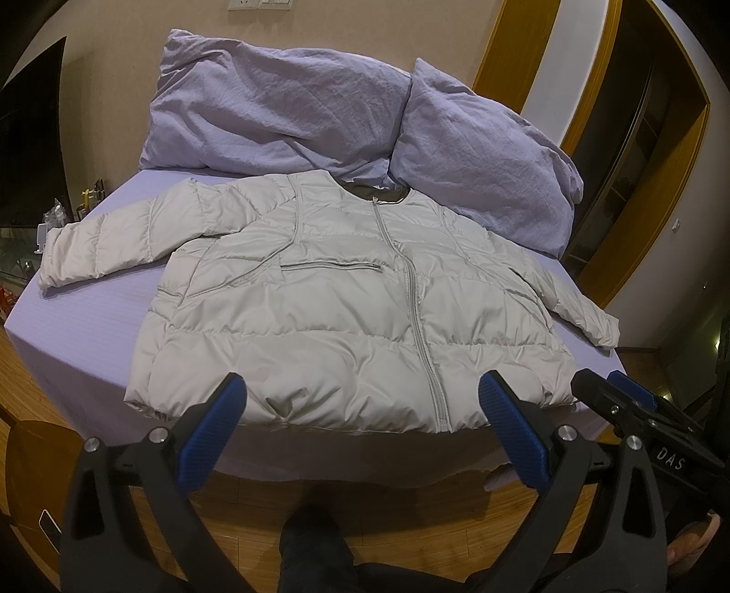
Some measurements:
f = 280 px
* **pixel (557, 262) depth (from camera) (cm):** 68
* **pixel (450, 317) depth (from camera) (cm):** 31
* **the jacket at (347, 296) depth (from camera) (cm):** 28
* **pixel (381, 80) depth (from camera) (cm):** 48
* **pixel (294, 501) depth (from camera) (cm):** 71
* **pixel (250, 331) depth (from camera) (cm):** 24
